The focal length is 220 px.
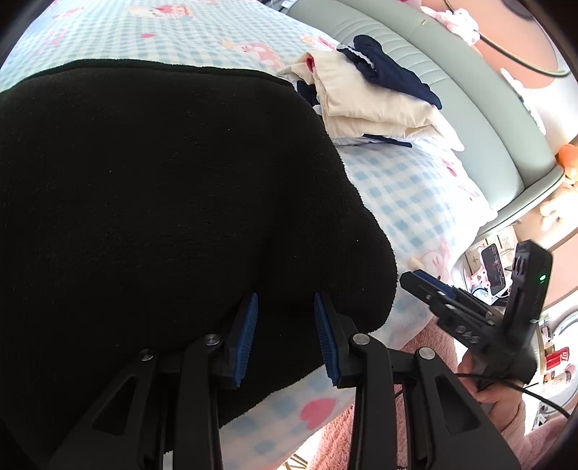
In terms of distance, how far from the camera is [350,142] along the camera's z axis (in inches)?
12.69

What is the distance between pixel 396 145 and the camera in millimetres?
327

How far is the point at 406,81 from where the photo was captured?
0.24 meters

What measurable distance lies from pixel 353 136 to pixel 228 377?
323 mm

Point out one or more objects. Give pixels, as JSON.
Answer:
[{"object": "black fleece garment", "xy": [151, 202]}]

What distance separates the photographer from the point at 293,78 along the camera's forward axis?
323 millimetres

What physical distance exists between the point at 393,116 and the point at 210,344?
344mm

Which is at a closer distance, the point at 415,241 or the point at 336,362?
the point at 336,362

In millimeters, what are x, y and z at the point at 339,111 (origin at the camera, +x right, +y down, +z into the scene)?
(75, -169, 259)

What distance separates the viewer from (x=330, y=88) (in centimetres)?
24.5

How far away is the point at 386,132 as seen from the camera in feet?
0.94

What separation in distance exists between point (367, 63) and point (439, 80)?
0.64 metres

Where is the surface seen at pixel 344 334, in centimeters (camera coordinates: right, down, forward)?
(2.3, 3.8, 7.7)

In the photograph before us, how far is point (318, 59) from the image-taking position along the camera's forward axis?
0.822 feet

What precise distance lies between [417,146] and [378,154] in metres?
0.13

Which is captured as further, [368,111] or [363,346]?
[368,111]

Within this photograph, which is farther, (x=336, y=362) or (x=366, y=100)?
(x=366, y=100)

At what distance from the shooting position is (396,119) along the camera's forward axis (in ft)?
0.88
